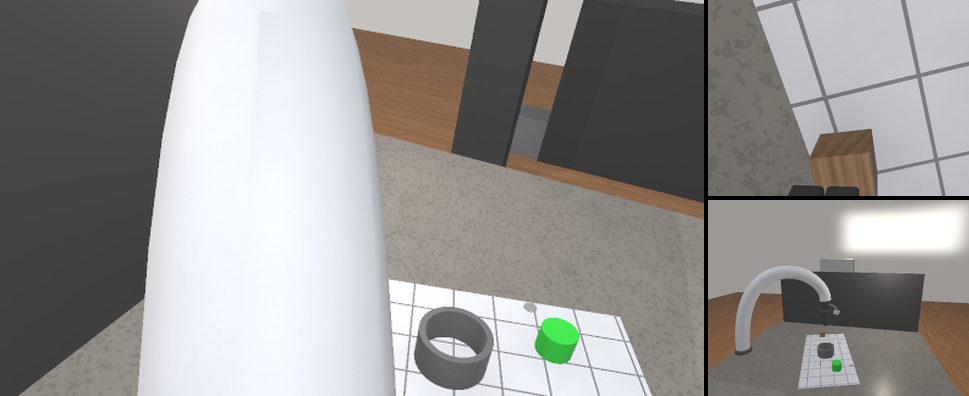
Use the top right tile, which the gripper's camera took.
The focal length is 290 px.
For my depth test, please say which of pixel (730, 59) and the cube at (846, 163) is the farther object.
pixel (730, 59)
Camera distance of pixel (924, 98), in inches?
6.9
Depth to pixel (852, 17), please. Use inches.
6.5
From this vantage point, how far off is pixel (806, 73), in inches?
7.1
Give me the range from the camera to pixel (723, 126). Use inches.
7.9
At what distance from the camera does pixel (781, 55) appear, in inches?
7.0
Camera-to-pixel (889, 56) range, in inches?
6.7
